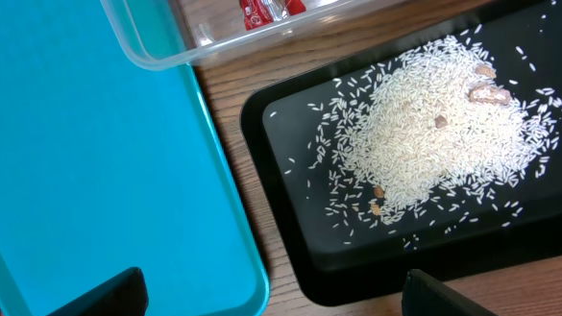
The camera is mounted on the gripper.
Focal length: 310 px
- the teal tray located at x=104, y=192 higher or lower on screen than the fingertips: Higher
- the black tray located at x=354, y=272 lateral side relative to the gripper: Right
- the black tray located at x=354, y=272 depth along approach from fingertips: 6.0 inches
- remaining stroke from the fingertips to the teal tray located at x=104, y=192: 7.8 inches
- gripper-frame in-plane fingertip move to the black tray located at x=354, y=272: 2.9 inches right, then 5.3 inches down
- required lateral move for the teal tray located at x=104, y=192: Left
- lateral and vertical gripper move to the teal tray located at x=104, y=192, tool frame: 6.6 inches left, then 3.0 inches down
